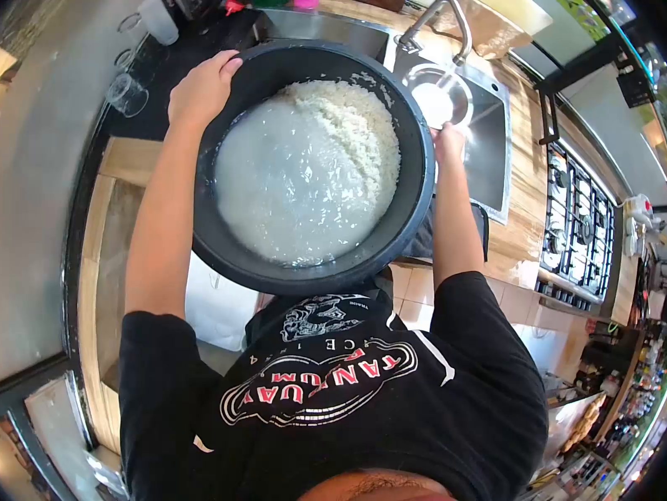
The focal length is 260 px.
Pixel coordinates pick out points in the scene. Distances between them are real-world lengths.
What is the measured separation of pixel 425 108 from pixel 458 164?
0.363 metres

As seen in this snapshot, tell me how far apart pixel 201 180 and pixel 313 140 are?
0.676 ft

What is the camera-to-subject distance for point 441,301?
0.368m

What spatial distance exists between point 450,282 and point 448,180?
0.614 feet

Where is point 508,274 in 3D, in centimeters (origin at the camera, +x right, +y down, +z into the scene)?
(46.7, 6.3, 56.8)

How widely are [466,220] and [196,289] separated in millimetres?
1004

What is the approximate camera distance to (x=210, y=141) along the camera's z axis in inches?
15.21

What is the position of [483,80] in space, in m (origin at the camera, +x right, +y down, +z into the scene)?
(0.436, -0.477, 0.521)

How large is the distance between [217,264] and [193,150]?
0.475 feet

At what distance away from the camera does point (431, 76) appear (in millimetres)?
462

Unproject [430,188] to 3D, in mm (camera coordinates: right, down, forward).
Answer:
(131, -82, 321)

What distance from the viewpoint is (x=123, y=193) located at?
0.465 meters

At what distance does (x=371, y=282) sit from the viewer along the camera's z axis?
2.196 feet

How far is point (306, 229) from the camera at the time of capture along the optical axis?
42.6 cm

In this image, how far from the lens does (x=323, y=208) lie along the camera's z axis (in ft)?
1.409

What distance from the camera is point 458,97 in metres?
0.477

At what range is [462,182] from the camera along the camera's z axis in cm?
42.0

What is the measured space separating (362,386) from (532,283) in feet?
2.071
